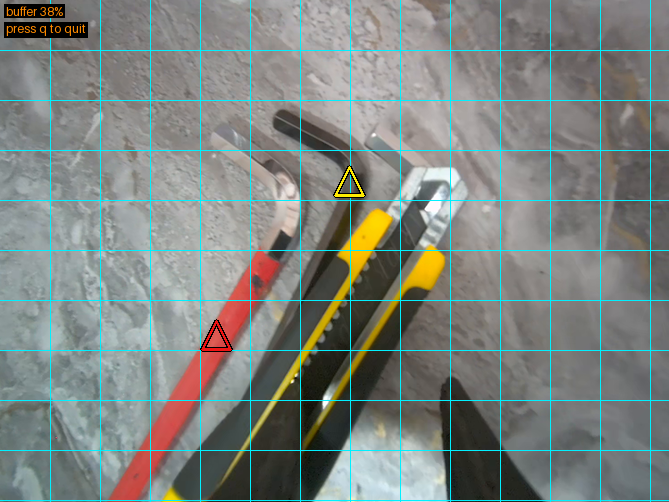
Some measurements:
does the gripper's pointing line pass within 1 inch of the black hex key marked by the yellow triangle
no
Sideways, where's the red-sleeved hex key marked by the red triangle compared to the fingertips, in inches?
left by 2.2
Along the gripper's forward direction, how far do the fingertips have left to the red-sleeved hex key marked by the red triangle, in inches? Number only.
1.0
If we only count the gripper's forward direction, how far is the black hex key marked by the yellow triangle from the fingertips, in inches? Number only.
2.0
